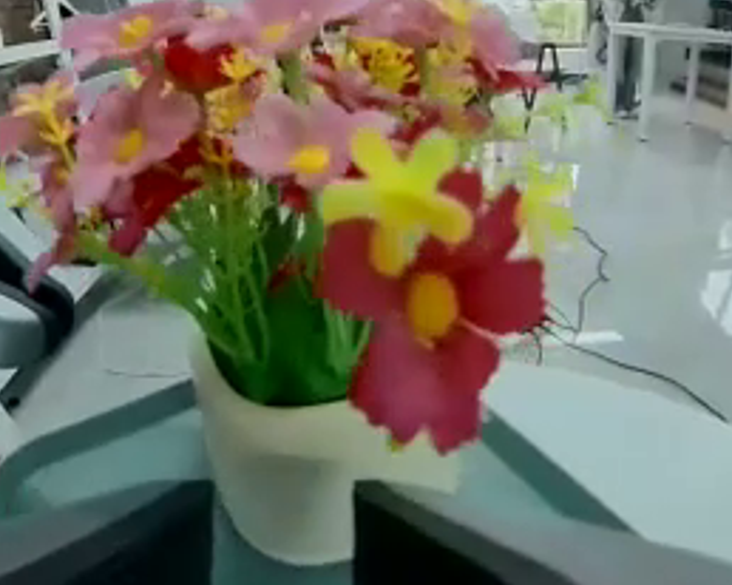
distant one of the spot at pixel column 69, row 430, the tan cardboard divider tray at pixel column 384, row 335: no tan cardboard divider tray in this image
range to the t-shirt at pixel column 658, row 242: not found
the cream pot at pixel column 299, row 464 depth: 0.13 m
